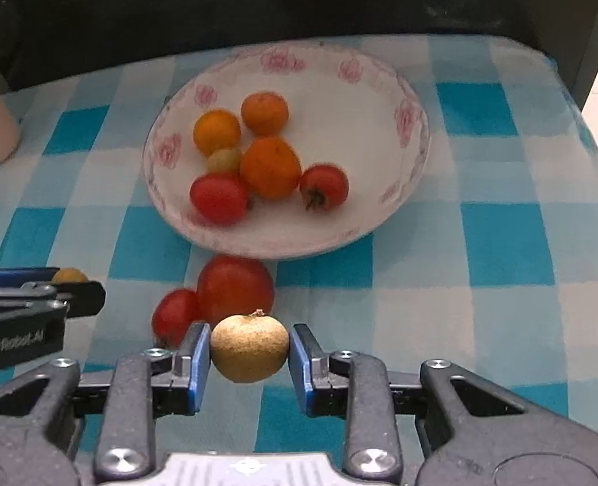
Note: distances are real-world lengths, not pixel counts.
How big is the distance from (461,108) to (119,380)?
296mm

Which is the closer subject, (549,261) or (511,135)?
(549,261)

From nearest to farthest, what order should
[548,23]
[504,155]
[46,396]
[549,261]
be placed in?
[46,396], [549,261], [504,155], [548,23]

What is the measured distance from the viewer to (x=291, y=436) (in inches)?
7.96

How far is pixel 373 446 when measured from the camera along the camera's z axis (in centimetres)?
6.4

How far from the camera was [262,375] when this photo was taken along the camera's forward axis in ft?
0.45

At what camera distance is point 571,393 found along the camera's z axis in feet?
0.62

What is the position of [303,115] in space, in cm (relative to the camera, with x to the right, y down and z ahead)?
(0.4, -9.2, 29.7)

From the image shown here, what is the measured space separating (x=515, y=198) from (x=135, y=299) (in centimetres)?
25.1

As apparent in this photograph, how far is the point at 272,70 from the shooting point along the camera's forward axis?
31.0 centimetres

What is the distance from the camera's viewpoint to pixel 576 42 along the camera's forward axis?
0.993 feet

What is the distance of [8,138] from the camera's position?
32.3 cm

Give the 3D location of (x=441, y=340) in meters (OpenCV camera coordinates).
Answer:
(0.078, 0.052, 0.217)

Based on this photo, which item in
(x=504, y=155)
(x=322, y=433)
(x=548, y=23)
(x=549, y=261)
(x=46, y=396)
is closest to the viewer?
(x=46, y=396)

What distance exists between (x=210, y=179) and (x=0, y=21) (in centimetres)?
30.9

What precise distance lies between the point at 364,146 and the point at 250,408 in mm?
177

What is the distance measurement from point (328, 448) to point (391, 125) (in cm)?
20.1

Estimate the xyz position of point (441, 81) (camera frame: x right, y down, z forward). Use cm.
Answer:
(11.6, -12.6, 30.9)

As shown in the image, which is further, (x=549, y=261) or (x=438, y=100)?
(x=438, y=100)

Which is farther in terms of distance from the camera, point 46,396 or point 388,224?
point 388,224

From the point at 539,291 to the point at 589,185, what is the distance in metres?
0.10

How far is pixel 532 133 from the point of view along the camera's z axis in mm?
274

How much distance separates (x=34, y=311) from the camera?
12.1 centimetres
